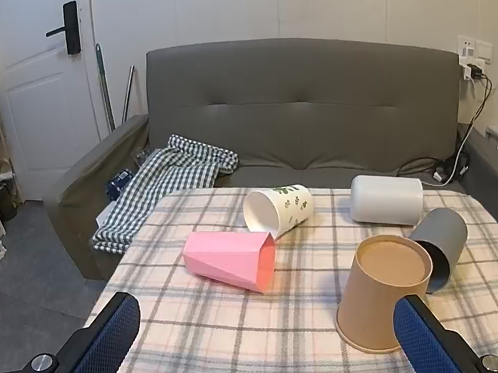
The white cup @ (275, 211) is approximately 6.1 cm in width.
The physical length of the white cup @ (275, 211) comes to roughly 9.8 cm.
Seen from the camera, the brown paper cup @ (389, 267) lies at a depth of 26.3 cm.
